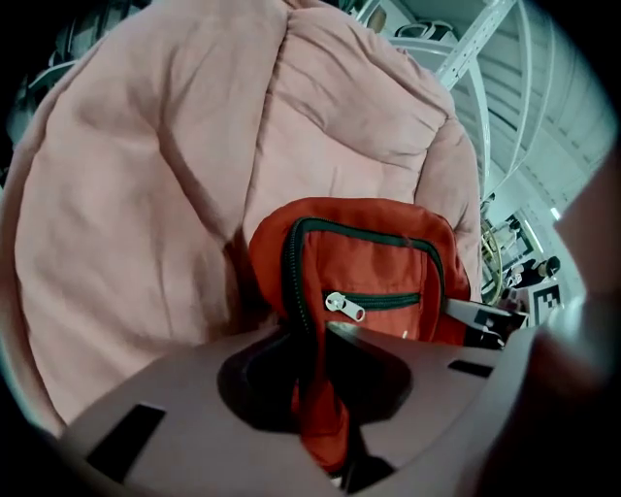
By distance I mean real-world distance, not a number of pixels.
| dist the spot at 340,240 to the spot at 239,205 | 10.7 centimeters |
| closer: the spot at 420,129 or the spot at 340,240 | The spot at 340,240 |
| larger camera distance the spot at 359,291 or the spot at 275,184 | The spot at 275,184 |
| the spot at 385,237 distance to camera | 14.4 centimeters |
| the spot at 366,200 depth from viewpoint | 14.6 centimeters |
